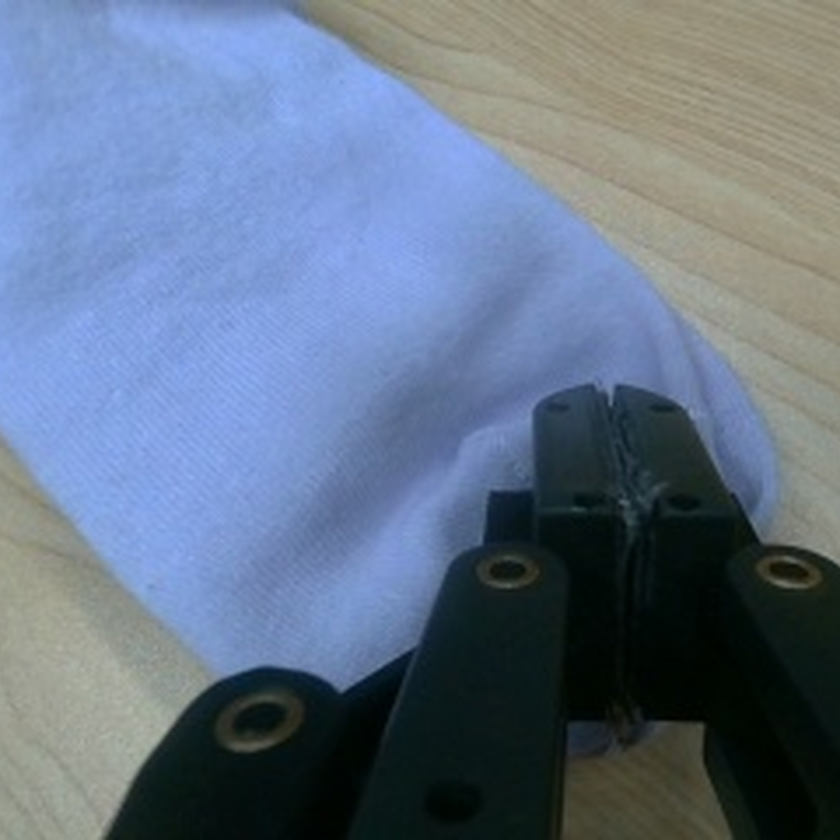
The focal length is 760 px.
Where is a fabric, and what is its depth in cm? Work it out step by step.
Location: (264, 302)
Edge pixels: (46, 486), (435, 113)
Apparent span = sqrt((435 - 46)^2 + (486 - 113)^2) = 539 px
Real span: about 8.6 cm
Distance from the camera = focal length * real span / apparent span = 760 * 8.6 / 539 = 12.1 cm
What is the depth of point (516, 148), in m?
0.149
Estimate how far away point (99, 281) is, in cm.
11.3
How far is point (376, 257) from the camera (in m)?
0.117
